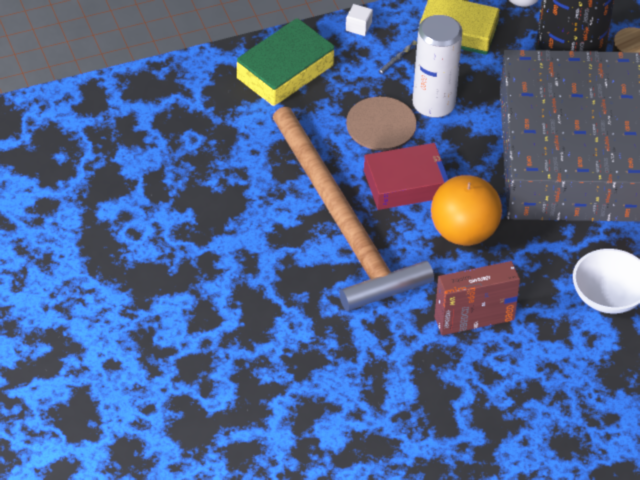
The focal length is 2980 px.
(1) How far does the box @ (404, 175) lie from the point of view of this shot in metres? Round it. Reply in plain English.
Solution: Around 3.6 meters.
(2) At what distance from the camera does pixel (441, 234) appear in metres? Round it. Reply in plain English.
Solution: 3.5 meters or so.
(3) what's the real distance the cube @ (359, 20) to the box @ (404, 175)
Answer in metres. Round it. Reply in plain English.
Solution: About 0.3 meters apart.
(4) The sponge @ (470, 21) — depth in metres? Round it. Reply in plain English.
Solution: 3.7 meters.
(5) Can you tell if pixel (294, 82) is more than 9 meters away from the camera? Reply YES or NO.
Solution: NO
